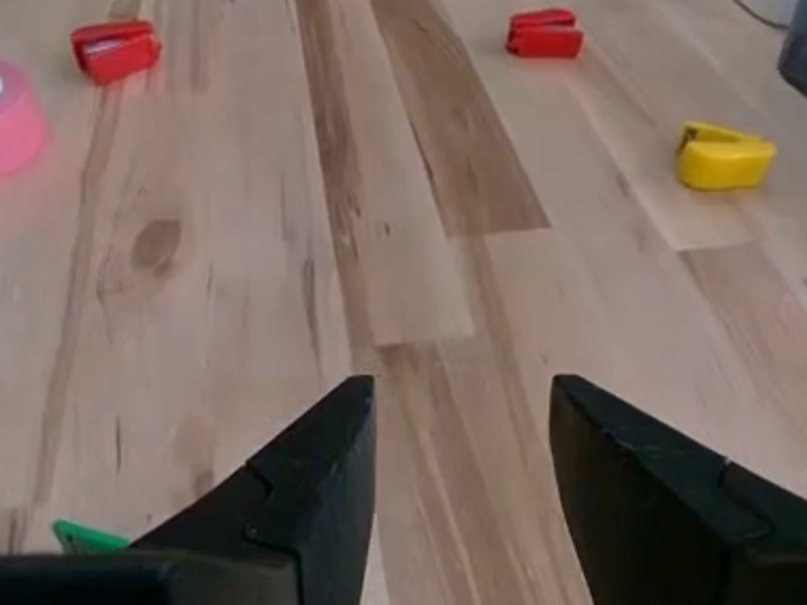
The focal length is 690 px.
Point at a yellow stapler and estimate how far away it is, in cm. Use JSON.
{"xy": [722, 154], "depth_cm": 29.3}
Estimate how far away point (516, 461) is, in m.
0.205
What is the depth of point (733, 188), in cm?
30.4
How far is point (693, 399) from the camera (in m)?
0.224
